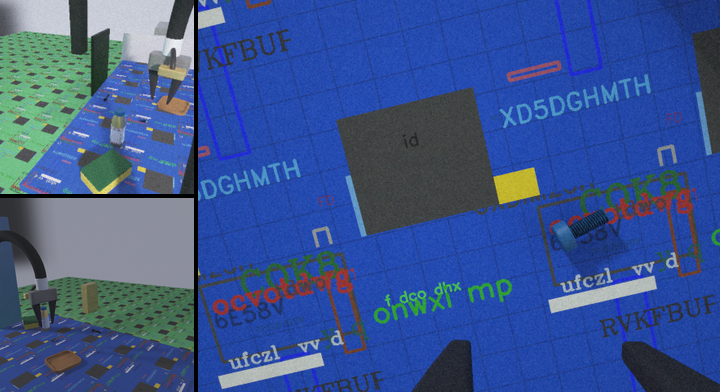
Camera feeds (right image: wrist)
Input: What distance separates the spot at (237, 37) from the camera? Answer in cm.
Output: 20.8cm.
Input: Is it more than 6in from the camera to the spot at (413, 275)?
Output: Yes.
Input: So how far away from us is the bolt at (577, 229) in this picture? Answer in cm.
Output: 20.9cm.
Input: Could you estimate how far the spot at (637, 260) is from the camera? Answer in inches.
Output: 8.7in.
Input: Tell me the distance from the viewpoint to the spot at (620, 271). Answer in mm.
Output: 222mm.
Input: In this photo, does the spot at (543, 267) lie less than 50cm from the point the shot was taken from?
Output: Yes.
